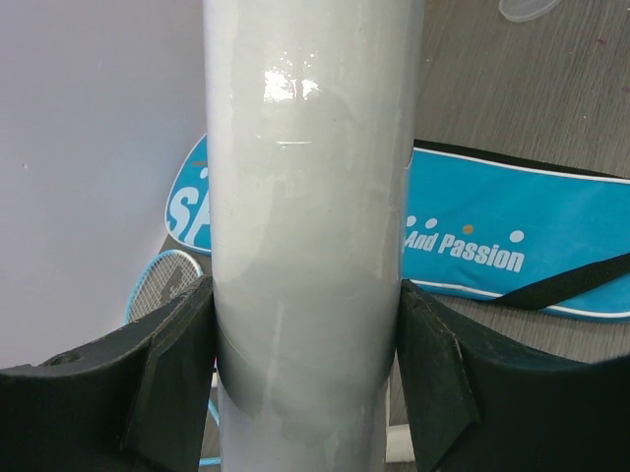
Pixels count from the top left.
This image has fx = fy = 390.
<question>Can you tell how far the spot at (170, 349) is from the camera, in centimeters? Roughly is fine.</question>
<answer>9</answer>
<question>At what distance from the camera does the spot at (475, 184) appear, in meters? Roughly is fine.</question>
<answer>0.34</answer>
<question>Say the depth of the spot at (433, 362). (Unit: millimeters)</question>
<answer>96</answer>
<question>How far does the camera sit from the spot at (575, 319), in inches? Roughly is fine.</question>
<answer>10</answer>
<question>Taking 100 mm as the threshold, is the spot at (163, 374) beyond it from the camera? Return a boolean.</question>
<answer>False</answer>
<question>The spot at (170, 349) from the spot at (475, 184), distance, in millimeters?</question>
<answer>316</answer>
